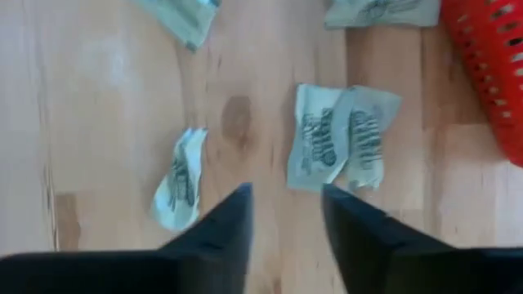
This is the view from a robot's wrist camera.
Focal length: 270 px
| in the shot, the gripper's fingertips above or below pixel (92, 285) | above |
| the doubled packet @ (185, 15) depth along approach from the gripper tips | 67 mm |
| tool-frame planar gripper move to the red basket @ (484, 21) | 93 mm right, 68 mm up |
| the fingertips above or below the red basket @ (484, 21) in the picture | below |
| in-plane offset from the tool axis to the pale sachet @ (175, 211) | 63 mm left, 33 mm down |
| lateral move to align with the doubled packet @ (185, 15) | 55 mm left |
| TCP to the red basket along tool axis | 43 mm |
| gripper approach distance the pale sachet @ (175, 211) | 36 mm |
